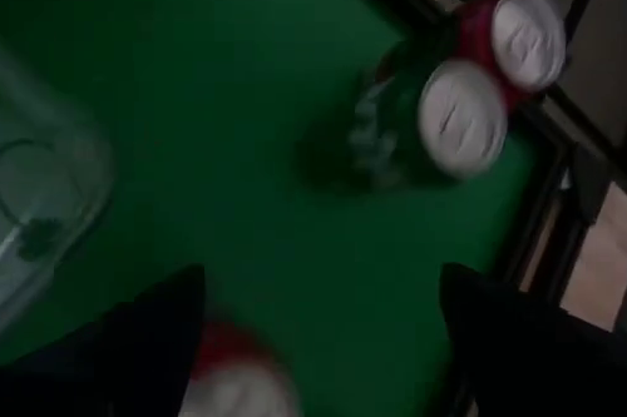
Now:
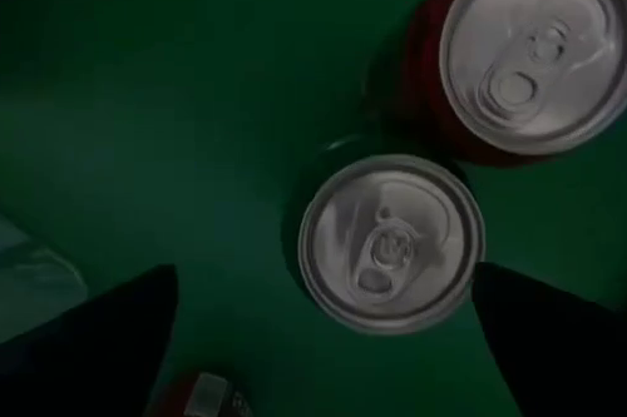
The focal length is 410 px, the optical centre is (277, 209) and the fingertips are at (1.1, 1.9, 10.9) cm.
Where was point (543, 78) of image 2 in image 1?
[530, 47]
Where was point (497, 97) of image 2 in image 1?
[513, 50]
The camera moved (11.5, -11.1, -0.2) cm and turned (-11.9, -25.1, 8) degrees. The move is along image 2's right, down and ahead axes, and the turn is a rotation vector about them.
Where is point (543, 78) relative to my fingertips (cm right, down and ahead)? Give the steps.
Same point in image 1: (530, 47)
Lens distortion: small
Corrected for the turn = (530, 47) rotated by (11.9, 25.1, -8) degrees = (939, -288)
Disparity in x = 939 − 543 = 396 px
Pixels from centre = 939 − 277 = 662 px
Depth = (focal length × move right − pixels from centre × move ahead) / disparity = (410 × 11.5 − 662 × (-0.2)) / 396 = (4715 − (-132.4)) / 396 = 4847.4 / 396 = 12.2 cm
Right of the camera = (x − centre x) × depth / focal length = (543 − 277) × 12.2 / 410 = 7.9 cm
Down from the camera = (y − centre y) × depth / focal length = (78 − 209) × 12.2 / 410 = -3.9 cm
From the fingertips = (right, down, depth) − fingertips = (7.9, -3.9, 12.2) − (1.1, 1.9, 10.9) = (6.8, -5.8, 1.3) cm
Is that point where the fingertips would close? no
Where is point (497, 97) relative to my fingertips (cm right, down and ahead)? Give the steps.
Same point in image 1: (513, 50)
Lens distortion: small
Corrected for the turn = (513, 50) rotated by (11.9, 25.1, -8) degrees = (891, -263)
Disparity in x = 891 − 497 = 394 px
Pixels from centre = 891 − 277 = 614 px
Depth = (focal length × move right − pixels from centre × move ahead) / disparity = (410 × 11.5 − 614 × (-0.2)) / 394 = (4715 − (-122.8)) / 394 = 4837.8 / 394 = 12.3 cm
Right of the camera = (x − centre x) × depth / focal length = (497 − 277) × 12.3 / 410 = 6.6 cm
Down from the camera = (y − centre y) × depth / focal length = (97 − 209) × 12.3 / 410 = -3.4 cm
From the fingertips = (right, down, depth) − fingertips = (6.6, -3.4, 12.3) − (1.1, 1.9, 10.9) = (5.5, -5.3, 1.4) cm
Is that point where the fingertips would close? no
